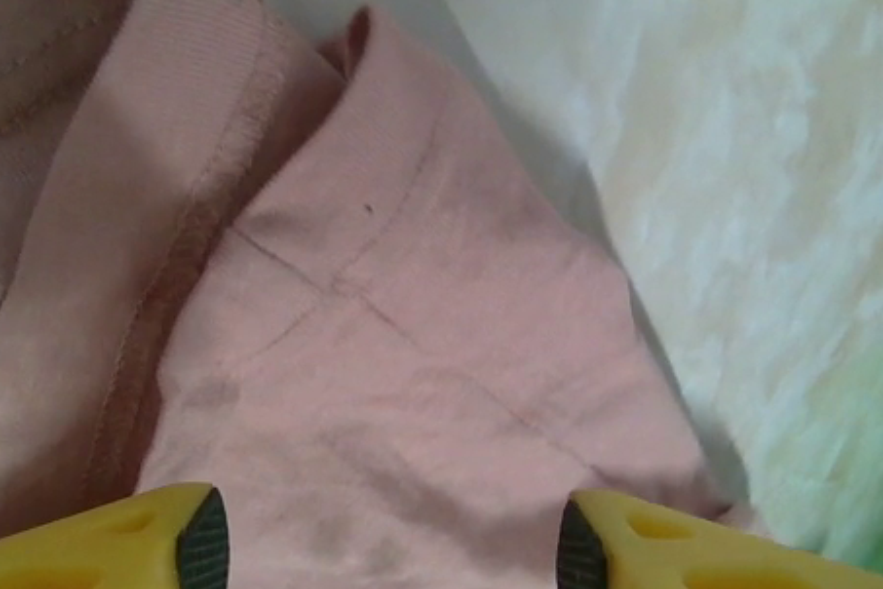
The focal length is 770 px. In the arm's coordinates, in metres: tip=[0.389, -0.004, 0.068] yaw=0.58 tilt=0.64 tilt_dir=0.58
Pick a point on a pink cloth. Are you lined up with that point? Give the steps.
Pink cloth: at (115, 238)
Where the gripper would land if lowered straight down: (250, 378)
Gap right in the image: about -0.015 m
Gap up in the image: about 0.027 m
Image right, in the arm's axes = (cos(yaw), sin(yaw)) = (cos(0.58), sin(0.58)) = (0.836, 0.548)
Image up, in the arm's axes = (-sin(yaw), cos(yaw)) = (-0.548, 0.836)
Move = gap right * image right + gap up * image up = -0.015 * (0.836, 0.548) + 0.027 * (-0.548, 0.836) = (-0.027, 0.014) m
Target = tip + move = (0.389, -0.004) + (-0.027, 0.014) = (0.362, 0.010) m
Length of the move = sqrt((-0.027)^2 + 0.014^2) = 0.030 m
Lined up (within 0.02 m)? 0.030 >= 0.02, so no
